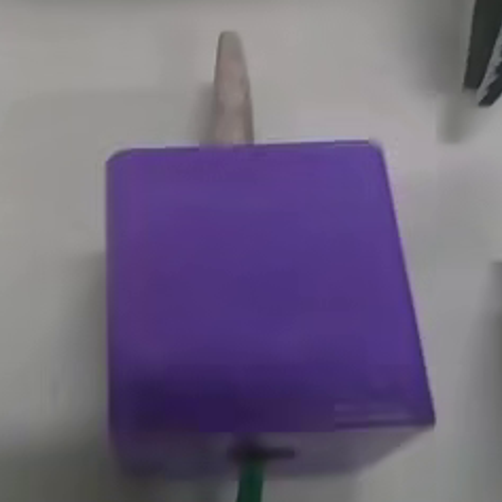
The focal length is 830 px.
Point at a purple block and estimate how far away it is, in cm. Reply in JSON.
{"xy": [261, 312], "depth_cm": 7.8}
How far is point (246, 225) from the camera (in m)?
0.083
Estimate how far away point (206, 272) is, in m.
0.081
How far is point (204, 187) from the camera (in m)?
0.085
